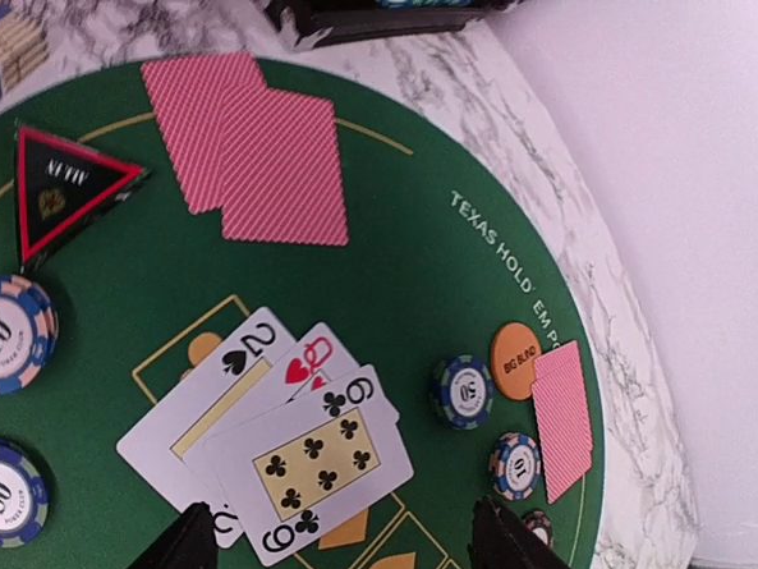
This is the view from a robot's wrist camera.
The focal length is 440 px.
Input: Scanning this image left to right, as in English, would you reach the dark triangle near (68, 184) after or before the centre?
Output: before
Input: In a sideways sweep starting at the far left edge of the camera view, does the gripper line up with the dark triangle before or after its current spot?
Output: before
